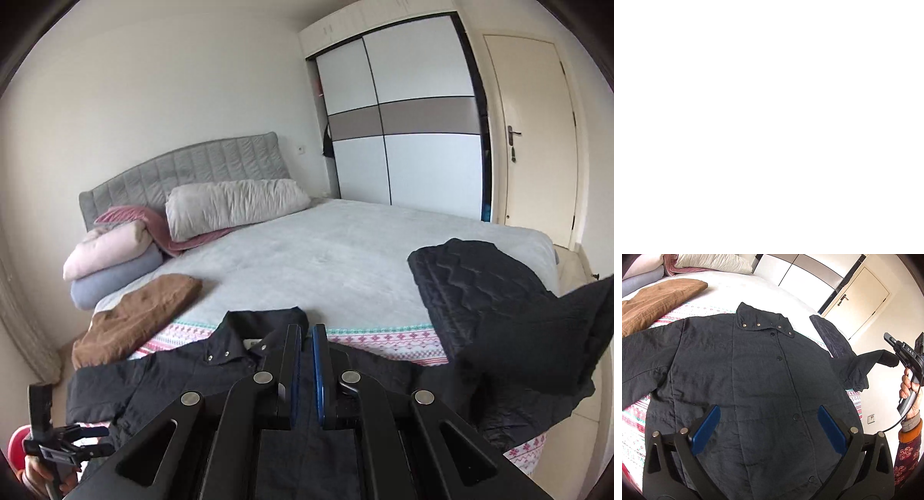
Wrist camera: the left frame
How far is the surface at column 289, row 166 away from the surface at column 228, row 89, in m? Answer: About 0.974 m, straight-line.
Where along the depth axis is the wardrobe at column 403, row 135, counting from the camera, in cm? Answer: Its depth is about 165.1 cm.
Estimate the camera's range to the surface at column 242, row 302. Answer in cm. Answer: Roughly 68.9 cm from the viewpoint.
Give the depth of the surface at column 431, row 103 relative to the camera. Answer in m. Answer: It's roughly 1.306 m from the lens.
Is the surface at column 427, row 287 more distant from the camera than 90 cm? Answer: no
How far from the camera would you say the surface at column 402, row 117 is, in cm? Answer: 156.3 cm or so.
